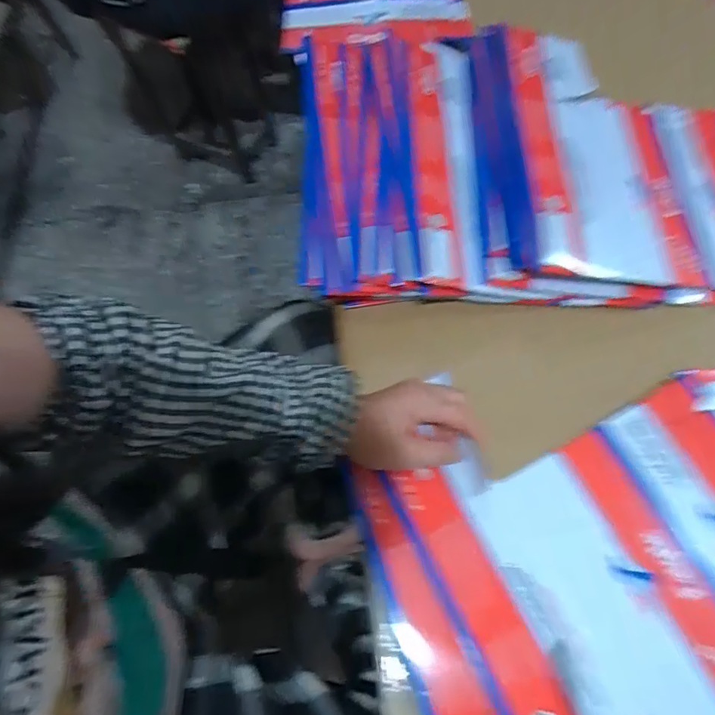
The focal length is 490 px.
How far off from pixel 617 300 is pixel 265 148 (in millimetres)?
1402

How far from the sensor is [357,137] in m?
0.543

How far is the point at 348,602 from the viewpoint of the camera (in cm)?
64.0

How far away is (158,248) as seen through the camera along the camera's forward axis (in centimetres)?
150.8

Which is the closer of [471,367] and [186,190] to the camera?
[471,367]

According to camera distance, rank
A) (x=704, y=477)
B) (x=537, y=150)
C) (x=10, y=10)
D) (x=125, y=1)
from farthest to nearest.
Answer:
(x=10, y=10) → (x=125, y=1) → (x=537, y=150) → (x=704, y=477)

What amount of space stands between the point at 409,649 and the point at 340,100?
0.571m

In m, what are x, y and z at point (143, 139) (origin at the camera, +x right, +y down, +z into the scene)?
(-0.727, -0.751, 1.677)

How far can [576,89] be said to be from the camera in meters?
0.535

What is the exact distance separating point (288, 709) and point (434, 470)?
24.5 centimetres

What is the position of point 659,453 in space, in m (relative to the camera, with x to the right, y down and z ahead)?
(0.263, 0.083, 0.414)

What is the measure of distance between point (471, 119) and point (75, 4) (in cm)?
97.2

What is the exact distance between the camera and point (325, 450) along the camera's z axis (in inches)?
15.21

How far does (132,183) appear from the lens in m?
1.595

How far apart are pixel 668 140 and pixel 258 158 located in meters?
1.327

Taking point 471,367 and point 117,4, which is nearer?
point 471,367

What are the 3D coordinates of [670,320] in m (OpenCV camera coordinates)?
(0.318, -0.038, 0.475)

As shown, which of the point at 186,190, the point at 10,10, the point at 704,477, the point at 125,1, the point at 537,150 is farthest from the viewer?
the point at 10,10

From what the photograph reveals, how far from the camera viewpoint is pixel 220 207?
4.945 ft

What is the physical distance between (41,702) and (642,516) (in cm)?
41.9

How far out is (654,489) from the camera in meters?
0.410

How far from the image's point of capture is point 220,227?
149.1cm

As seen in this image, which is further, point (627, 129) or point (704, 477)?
point (627, 129)
